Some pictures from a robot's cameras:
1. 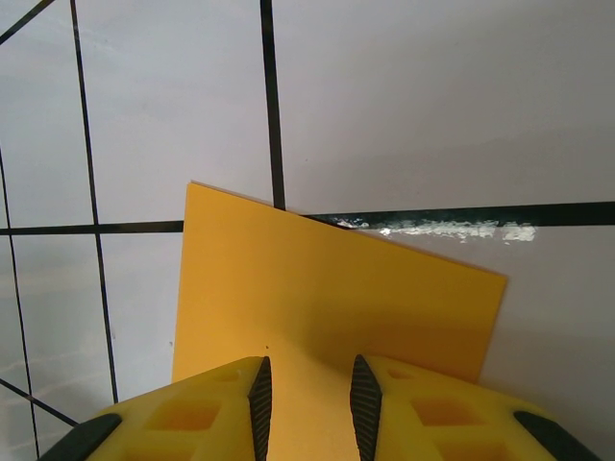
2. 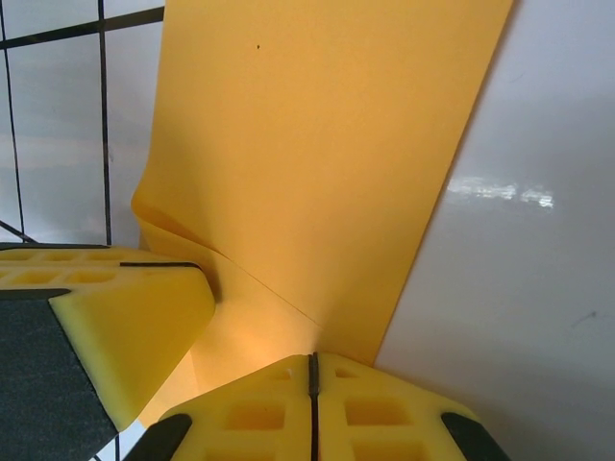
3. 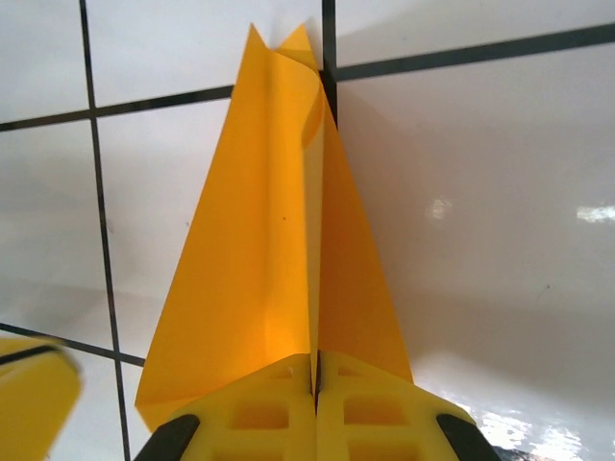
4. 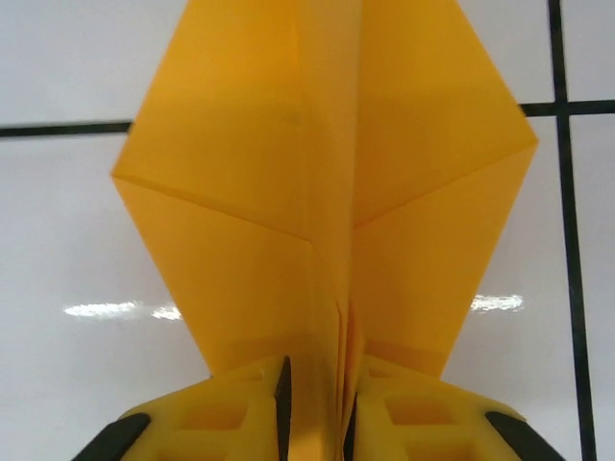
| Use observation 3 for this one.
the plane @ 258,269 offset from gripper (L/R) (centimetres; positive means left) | +1.8 |
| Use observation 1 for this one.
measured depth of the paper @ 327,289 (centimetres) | 9.6 |
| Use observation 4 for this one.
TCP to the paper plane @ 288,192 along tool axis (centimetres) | 2.9 |
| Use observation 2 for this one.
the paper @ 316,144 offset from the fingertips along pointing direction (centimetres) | 1.8 |
